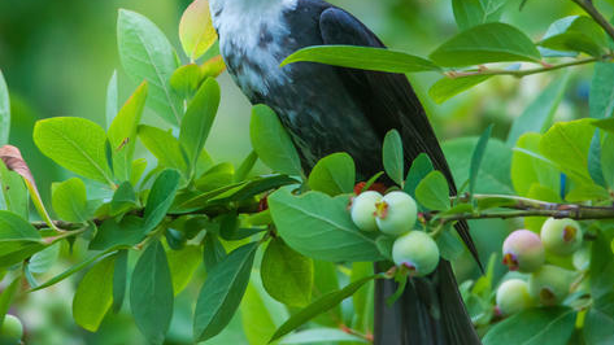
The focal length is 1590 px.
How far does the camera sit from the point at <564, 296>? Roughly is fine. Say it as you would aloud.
sixty-three centimetres
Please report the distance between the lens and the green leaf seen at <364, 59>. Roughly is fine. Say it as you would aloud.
fifty-four centimetres
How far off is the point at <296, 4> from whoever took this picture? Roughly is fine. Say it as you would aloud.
seventy-eight centimetres
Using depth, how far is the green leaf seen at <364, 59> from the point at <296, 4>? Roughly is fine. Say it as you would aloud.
twenty-four centimetres
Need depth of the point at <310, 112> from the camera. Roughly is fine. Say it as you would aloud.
seventy-four centimetres
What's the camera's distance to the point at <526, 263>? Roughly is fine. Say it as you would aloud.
sixty-one centimetres
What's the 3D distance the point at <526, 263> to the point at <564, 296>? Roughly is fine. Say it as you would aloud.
three centimetres
